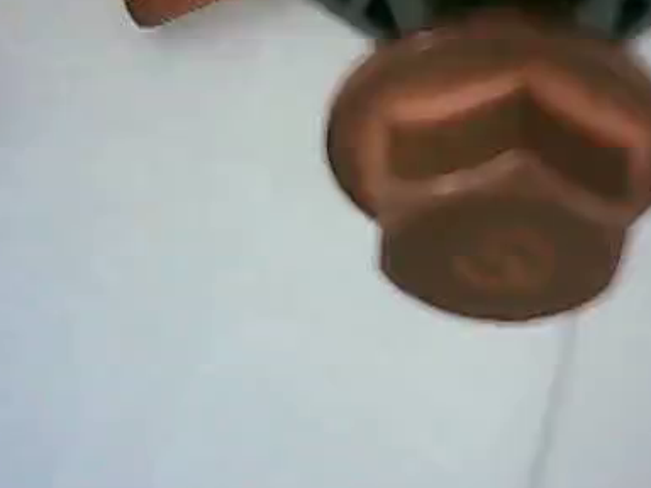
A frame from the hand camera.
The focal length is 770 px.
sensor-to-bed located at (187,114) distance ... not in view
